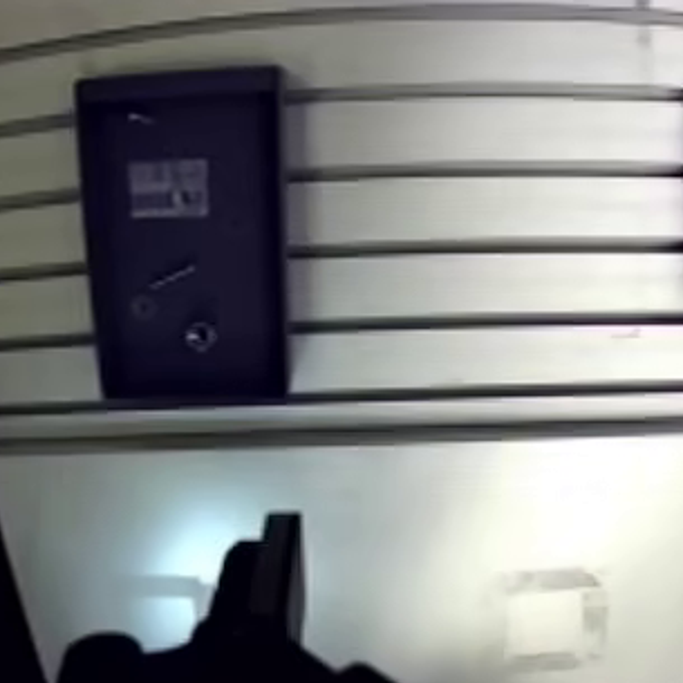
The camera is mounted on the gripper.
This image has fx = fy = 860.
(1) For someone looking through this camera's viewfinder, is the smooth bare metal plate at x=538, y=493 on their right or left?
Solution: Right
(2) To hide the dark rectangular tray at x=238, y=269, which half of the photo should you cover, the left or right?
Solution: Left
